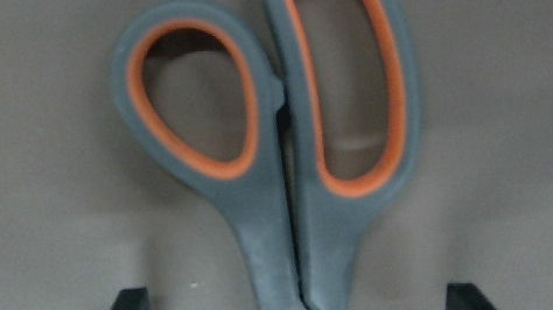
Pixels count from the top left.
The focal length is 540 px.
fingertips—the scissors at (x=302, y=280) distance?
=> I estimate 0.7 inches.
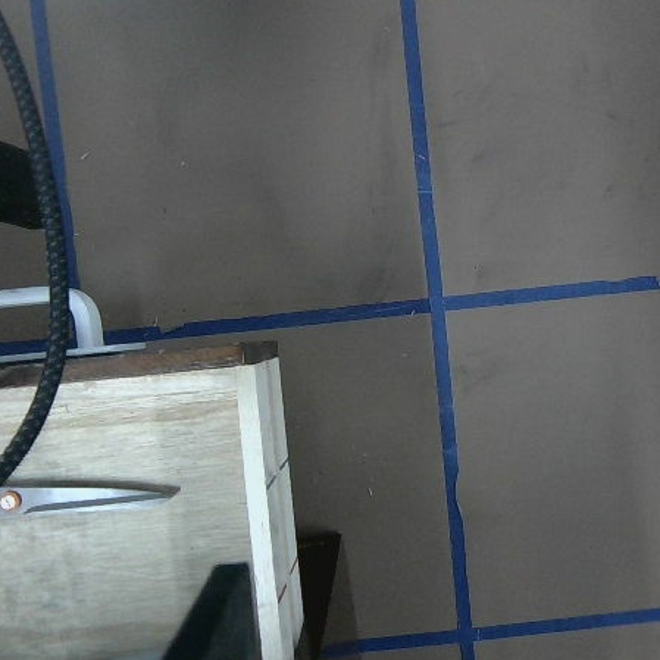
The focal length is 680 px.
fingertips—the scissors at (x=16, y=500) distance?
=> I estimate 11.0 inches.
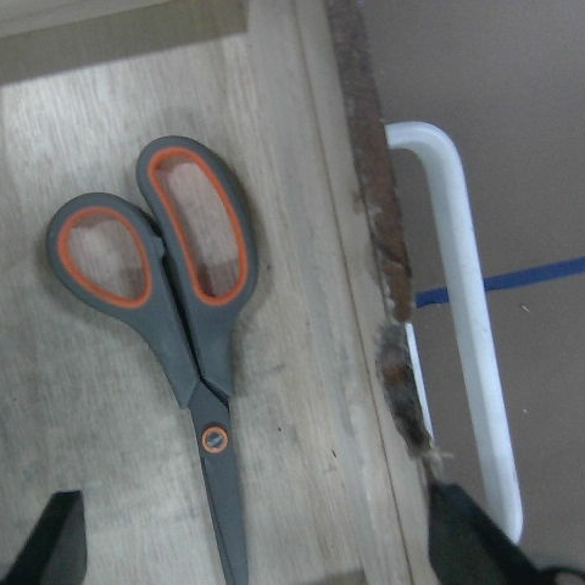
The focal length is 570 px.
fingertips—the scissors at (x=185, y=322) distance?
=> I estimate 3.3 inches.
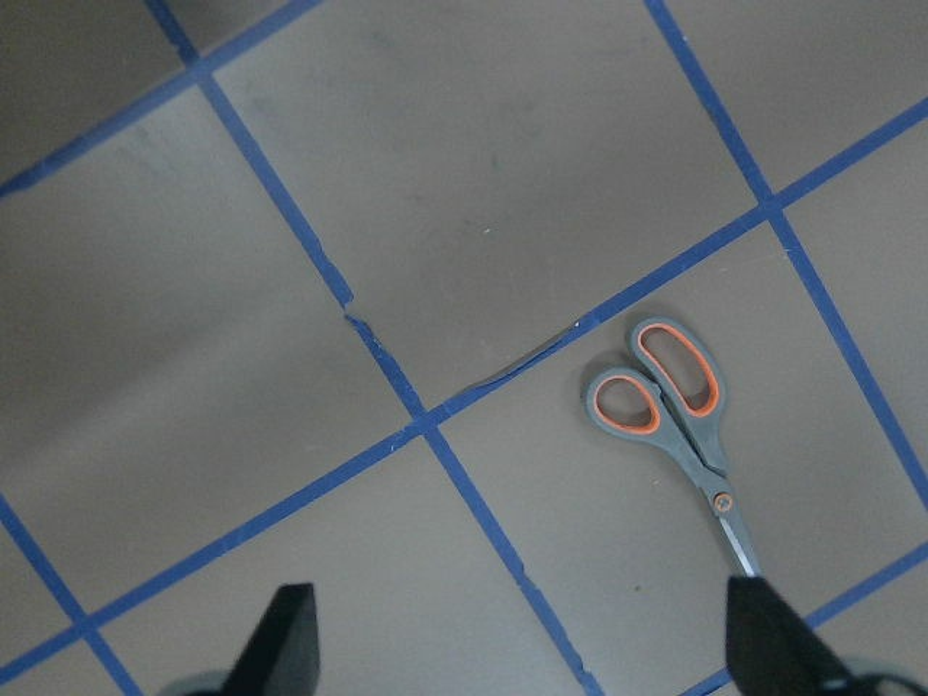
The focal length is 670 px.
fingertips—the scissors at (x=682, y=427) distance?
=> I estimate 10.5 inches.
